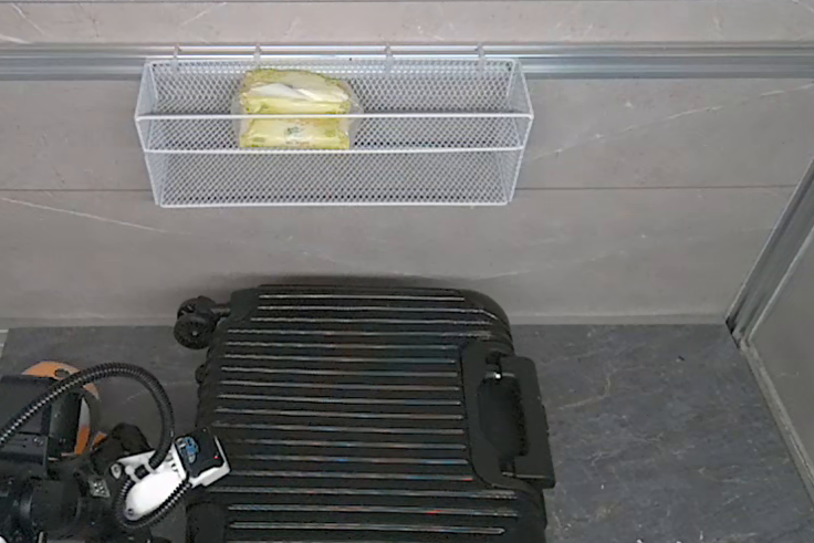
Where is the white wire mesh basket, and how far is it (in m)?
(256, 133), 0.881 m
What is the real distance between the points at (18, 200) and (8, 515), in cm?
73.9
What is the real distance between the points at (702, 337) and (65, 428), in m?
1.008
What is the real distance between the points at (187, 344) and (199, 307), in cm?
5.0
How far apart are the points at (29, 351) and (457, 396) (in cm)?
68.6
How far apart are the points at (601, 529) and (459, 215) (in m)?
0.457
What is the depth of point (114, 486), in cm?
64.6
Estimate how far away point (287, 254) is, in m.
1.174
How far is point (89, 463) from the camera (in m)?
0.714
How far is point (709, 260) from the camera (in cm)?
118.9
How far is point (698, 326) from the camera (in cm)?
123.0
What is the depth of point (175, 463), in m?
0.644
